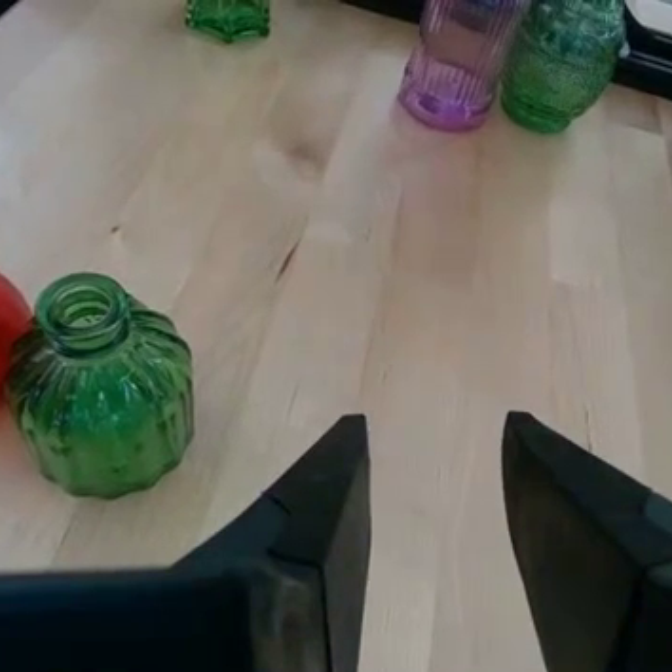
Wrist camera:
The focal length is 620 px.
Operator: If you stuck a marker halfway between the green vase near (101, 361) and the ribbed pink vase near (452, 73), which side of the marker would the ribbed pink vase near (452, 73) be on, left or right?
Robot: right
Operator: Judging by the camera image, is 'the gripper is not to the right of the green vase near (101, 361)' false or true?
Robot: false
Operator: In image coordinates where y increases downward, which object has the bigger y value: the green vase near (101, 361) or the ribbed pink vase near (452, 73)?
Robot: the green vase
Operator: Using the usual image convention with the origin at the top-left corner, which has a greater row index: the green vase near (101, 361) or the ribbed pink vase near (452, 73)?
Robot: the green vase
